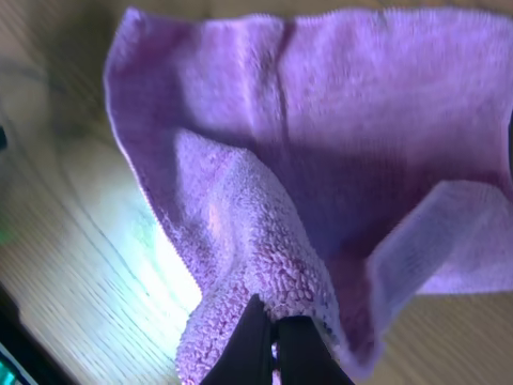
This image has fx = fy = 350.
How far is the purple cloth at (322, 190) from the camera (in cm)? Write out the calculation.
Physical span ≈ 23.0 cm
Edges: (146, 196), (512, 184)
Apparent span = √((512 - 146)² + (196 - 184)²) = 366 px
Depth = focal length · physical span / apparent span = 350 · 23.0 / 366 = 22.0 cm
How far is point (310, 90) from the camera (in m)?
0.226
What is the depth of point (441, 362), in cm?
23.3
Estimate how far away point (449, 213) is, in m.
0.173
